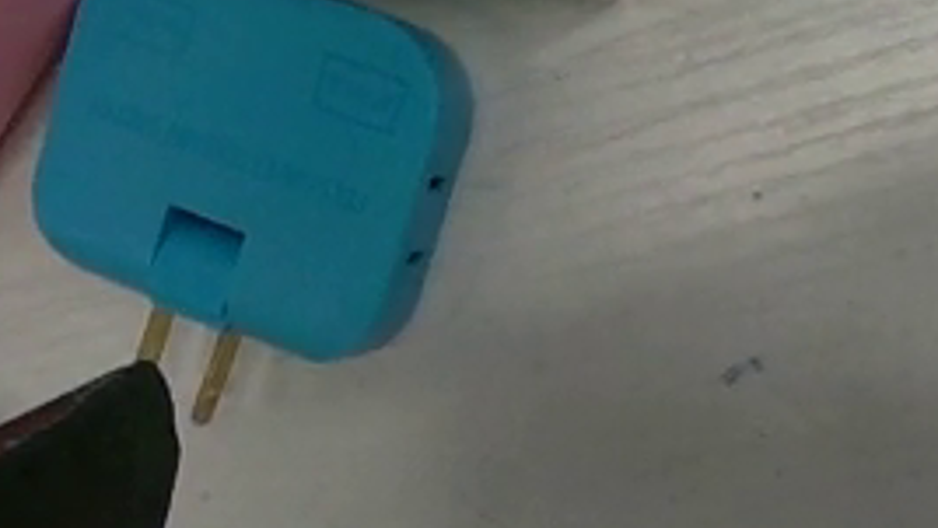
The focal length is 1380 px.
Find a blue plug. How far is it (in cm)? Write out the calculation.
Location: (257, 134)
Edge pixels: (45, 139), (429, 260)
Size in pixels = sqrt((429 - 45)^2 + (260 - 139)^2) = 403 px
Actual size: about 6.6 cm
Depth = focal length * actual size / size in pixels = 1380 * 6.6 / 403 = 22.6 cm
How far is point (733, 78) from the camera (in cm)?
21.2
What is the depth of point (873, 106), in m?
0.208
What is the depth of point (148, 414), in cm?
14.6
